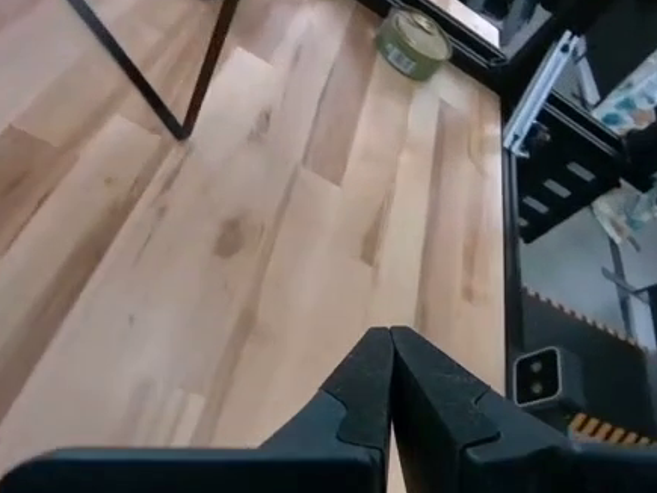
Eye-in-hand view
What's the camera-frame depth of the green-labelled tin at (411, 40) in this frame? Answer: In this image, the depth of the green-labelled tin at (411, 40) is roughly 551 millimeters.
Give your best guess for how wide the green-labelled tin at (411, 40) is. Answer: Measured across, the green-labelled tin at (411, 40) comes to 79 millimeters.
